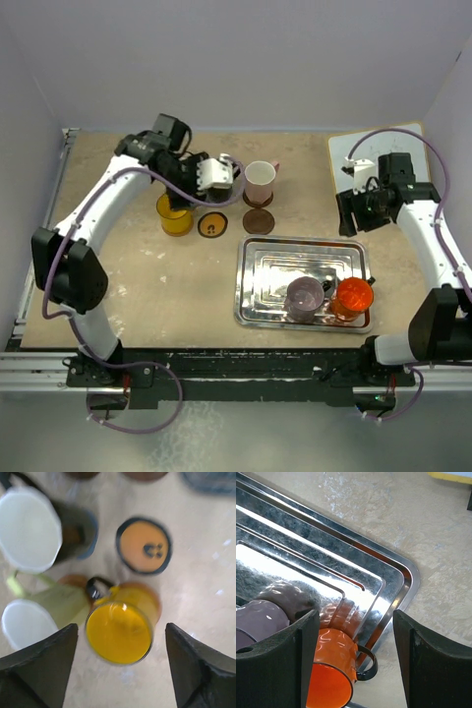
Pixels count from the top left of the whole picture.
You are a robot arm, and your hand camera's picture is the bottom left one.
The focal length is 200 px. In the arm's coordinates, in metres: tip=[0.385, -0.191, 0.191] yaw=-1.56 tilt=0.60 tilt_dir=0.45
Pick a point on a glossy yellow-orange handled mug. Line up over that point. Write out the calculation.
Glossy yellow-orange handled mug: pixel (118, 638)
Spot straight below the gripper: (156, 580)
Error right in the image: about -0.036 m
Error up in the image: about -0.065 m
Image right, in the arm's axes = (cos(yaw), sin(yaw)) = (cos(-1.56), sin(-1.56)) = (0.011, -1.000)
Image up, in the arm's axes = (-sin(yaw), cos(yaw)) = (1.000, 0.011)
Move = error right * image right + error up * image up = -0.036 * (0.011, -1.000) + (-0.065) * (1.000, 0.011) = (-0.065, 0.035) m
New position = tip + move = (0.385, -0.191) + (-0.065, 0.035) = (0.320, -0.156) m
Length of the move = sqrt((-0.065)^2 + 0.035^2) = 0.074 m
Lined up already (within 0.02 m)? 0.074 >= 0.02, so no
